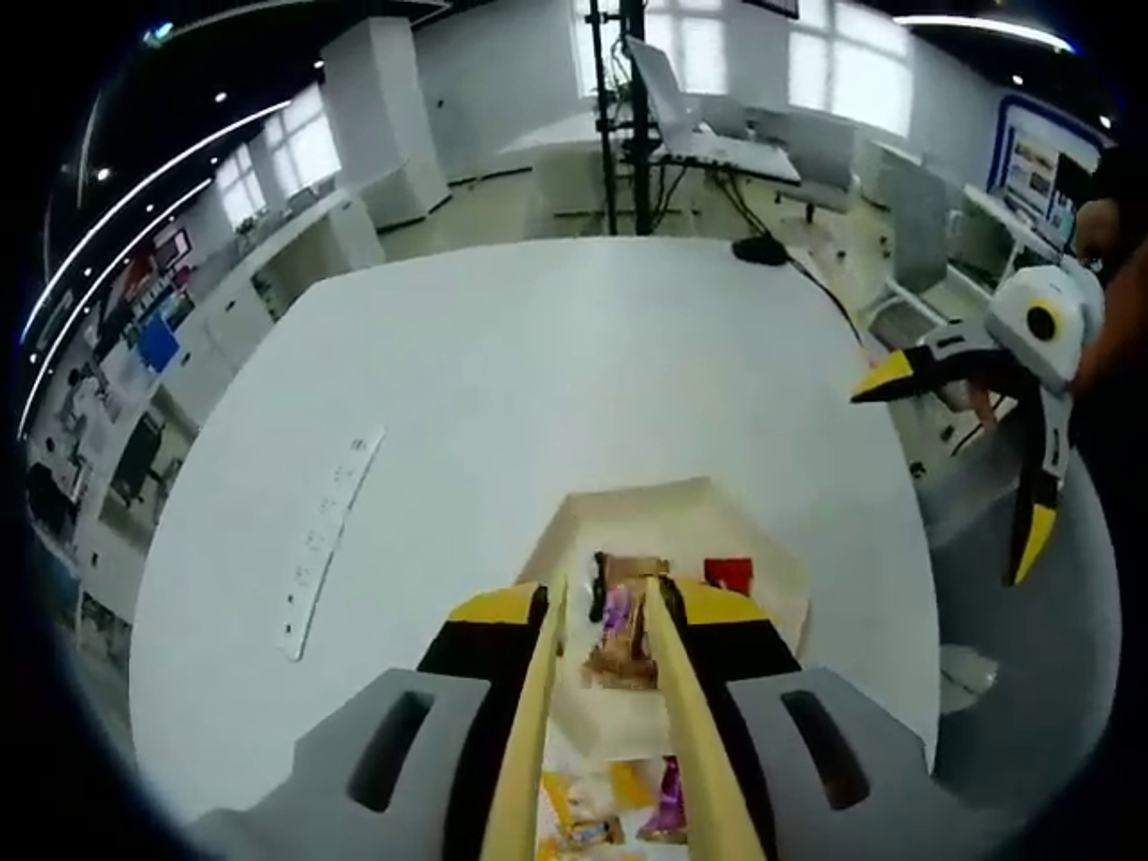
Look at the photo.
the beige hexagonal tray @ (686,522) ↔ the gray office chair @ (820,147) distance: 111.0 inches
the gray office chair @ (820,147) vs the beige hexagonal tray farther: the gray office chair
